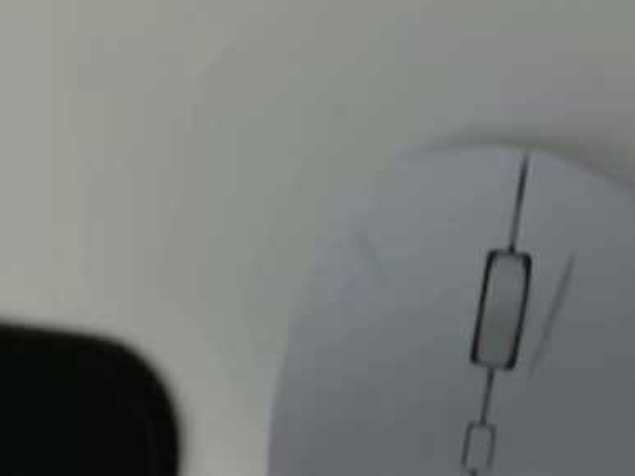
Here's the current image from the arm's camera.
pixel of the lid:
Can't see any lid
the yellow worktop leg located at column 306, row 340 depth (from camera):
Can't see any yellow worktop leg
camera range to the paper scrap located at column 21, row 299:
Paper scrap not visible
